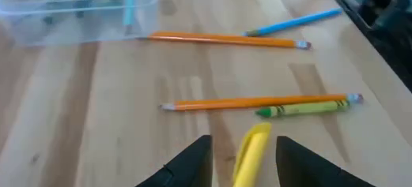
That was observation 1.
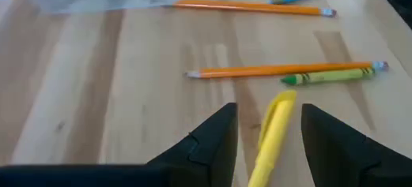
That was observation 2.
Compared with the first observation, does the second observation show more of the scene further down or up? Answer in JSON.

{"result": "down"}

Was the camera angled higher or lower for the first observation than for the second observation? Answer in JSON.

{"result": "higher"}

